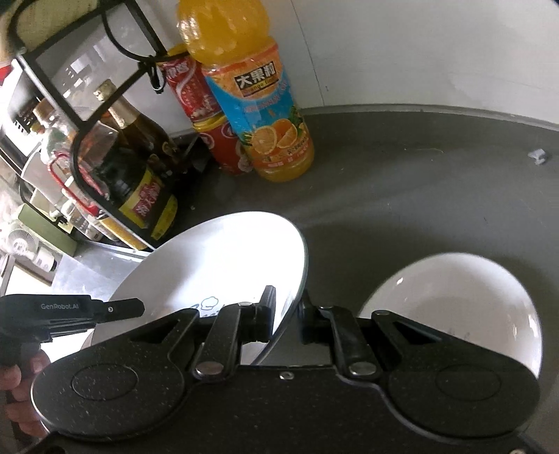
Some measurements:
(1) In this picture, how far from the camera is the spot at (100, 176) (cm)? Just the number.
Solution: 22.1
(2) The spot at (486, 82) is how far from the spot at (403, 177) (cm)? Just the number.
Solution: 16.6
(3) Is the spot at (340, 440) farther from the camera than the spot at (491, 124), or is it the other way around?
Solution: spot at (491, 124)
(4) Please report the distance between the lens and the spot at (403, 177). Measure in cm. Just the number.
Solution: 27.4
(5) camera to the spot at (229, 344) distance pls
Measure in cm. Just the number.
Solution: 6.6
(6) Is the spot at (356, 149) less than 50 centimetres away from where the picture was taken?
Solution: yes
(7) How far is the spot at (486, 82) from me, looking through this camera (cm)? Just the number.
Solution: 19.6
